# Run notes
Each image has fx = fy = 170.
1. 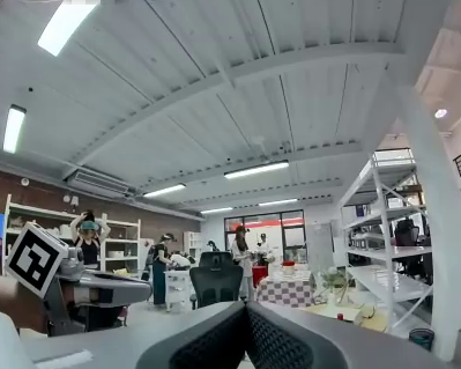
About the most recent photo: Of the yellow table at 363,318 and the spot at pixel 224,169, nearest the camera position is the yellow table at 363,318.
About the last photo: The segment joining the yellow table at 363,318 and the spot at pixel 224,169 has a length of 3.29 meters.
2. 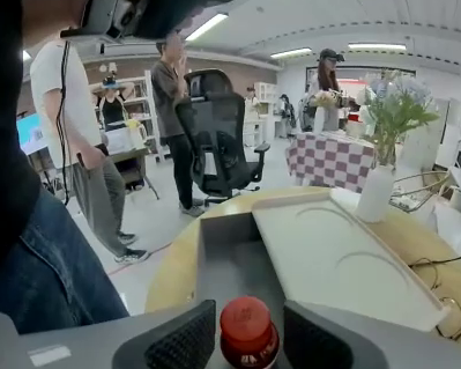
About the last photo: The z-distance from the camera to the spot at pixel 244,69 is 4.94 meters.
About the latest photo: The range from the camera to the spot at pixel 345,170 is 1.06 meters.
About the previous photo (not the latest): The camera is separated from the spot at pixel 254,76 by 1.53 meters.
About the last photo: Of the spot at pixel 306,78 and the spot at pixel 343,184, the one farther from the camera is the spot at pixel 306,78.
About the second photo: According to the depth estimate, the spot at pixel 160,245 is 1.41 meters from the camera.
